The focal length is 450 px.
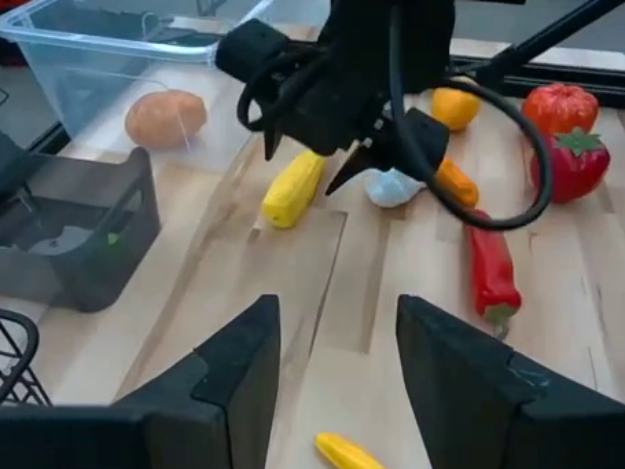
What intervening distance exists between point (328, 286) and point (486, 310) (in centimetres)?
12.9

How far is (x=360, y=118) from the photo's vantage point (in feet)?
0.96

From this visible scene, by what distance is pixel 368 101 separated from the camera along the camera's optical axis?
28.7 centimetres

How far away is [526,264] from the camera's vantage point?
1.342 ft

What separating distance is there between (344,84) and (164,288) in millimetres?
232

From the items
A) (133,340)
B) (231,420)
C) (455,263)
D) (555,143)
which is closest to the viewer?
(231,420)

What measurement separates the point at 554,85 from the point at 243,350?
0.57 m

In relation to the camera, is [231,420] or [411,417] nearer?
[231,420]

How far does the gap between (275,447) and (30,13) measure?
496 mm

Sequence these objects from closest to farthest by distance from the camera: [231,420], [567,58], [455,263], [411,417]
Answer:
[231,420] < [411,417] < [455,263] < [567,58]

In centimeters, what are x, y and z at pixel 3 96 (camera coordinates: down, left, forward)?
(-74.7, 168.0, 234.5)

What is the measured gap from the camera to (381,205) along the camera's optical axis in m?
0.45

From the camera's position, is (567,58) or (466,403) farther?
(567,58)

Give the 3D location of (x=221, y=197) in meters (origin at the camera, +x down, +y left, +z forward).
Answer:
(-0.039, 0.097, 0.472)

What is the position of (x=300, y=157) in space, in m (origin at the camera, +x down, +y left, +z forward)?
(-0.082, 0.014, 0.475)

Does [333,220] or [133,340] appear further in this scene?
[333,220]

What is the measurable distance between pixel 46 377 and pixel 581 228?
19.37 inches

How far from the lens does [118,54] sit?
16.02 inches

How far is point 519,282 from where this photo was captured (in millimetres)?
395

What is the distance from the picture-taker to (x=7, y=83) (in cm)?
245.7

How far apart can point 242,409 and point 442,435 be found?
0.04 m

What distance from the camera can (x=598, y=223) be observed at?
0.45 metres

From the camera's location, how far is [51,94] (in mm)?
483
